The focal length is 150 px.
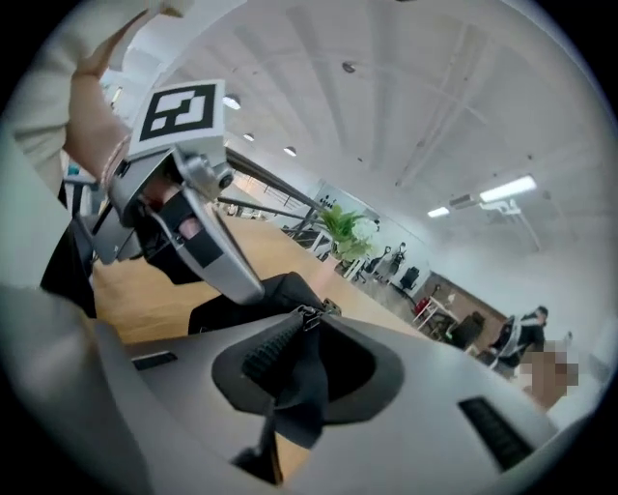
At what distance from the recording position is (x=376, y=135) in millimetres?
3221

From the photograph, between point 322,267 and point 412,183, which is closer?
point 322,267

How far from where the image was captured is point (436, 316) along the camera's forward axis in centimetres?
254.4

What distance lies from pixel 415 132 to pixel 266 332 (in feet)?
13.026

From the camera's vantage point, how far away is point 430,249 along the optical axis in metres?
4.405

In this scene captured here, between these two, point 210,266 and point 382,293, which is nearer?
point 210,266

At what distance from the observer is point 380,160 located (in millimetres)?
4186

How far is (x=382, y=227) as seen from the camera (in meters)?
5.181

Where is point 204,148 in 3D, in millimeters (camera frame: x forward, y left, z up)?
(76, 73, 66)

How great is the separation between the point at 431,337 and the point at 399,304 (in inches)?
50.52

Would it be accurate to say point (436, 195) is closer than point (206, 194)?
No

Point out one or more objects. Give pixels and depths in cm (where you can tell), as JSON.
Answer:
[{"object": "metal zipper slider", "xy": [314, 312], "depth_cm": 11.9}, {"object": "black zipper pull strip", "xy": [301, 387]}]

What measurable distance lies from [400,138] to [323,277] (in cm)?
411.0

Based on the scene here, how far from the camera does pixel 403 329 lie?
0.535 meters

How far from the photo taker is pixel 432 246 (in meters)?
4.370

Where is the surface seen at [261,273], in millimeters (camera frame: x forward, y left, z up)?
(392, 138, -79)

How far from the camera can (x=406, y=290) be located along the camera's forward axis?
4.650 metres

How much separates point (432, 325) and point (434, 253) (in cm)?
284.9
